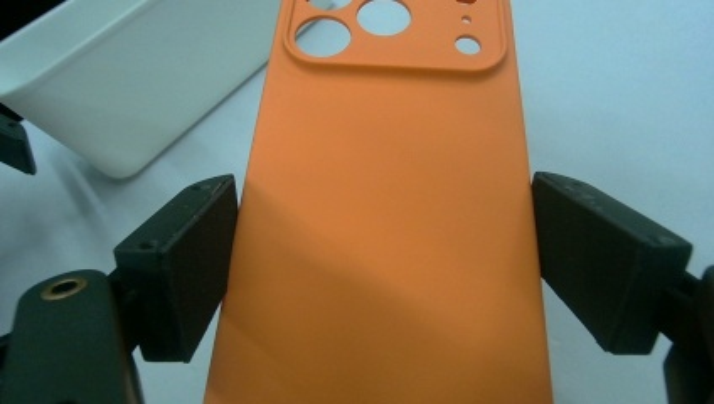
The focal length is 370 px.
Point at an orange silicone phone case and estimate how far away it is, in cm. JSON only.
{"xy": [383, 312], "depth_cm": 8.1}
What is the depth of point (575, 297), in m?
0.078
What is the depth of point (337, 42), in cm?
32.8
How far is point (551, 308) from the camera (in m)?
0.158
